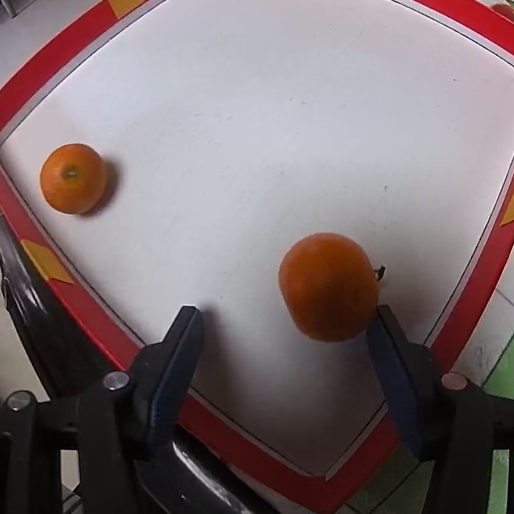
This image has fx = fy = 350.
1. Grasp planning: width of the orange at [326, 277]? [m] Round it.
Approx. 0.03m.
